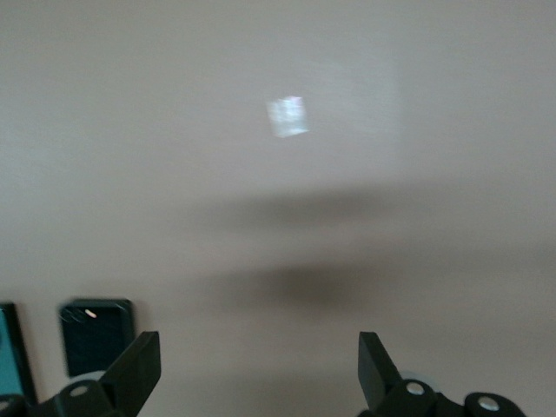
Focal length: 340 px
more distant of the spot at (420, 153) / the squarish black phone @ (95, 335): The squarish black phone @ (95, 335)
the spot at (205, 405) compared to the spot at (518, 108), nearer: The spot at (518, 108)
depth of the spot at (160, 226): 12.6 in
